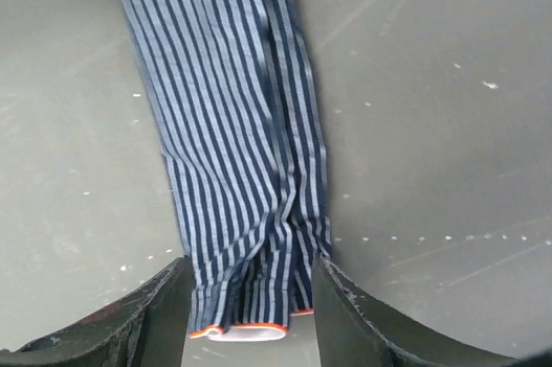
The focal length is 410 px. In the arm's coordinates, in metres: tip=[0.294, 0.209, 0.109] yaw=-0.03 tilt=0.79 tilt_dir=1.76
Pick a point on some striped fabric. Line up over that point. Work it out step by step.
Striped fabric: pixel (214, 22)
Where the gripper would land: (280, 237)
Gap right in the image ≈ -0.036 m
Gap up in the image ≈ 0.112 m
Image right, in the arm's axes = (cos(yaw), sin(yaw)) = (cos(-0.03), sin(-0.03)) = (1.000, -0.030)
Image up, in the arm's axes = (-sin(yaw), cos(yaw)) = (0.030, 1.000)
Move = gap right * image right + gap up * image up = -0.036 * (1.000, -0.030) + 0.112 * (0.030, 1.000) = (-0.033, 0.113) m
Target = tip + move = (0.294, 0.209) + (-0.033, 0.113) = (0.261, 0.322) m
Length of the move = sqrt((-0.033)^2 + 0.113^2) = 0.118 m
Already lined up (within 0.02 m)? 0.118 >= 0.02, so no
